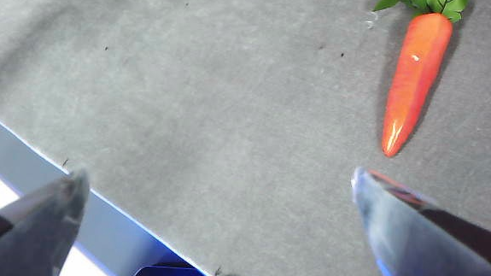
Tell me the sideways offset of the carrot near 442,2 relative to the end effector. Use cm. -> Right: 21.0 cm.
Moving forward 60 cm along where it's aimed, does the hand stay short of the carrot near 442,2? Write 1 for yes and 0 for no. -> 0
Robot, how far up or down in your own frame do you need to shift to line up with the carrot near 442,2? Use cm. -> Up: 2.9 cm.
